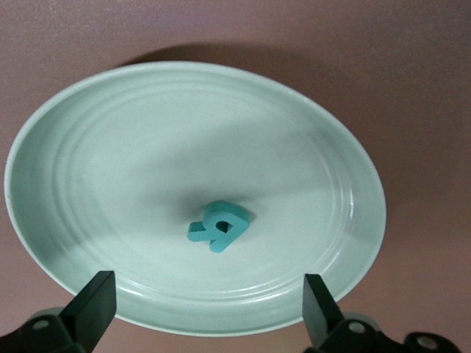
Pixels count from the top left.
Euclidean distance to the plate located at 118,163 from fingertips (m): 0.083
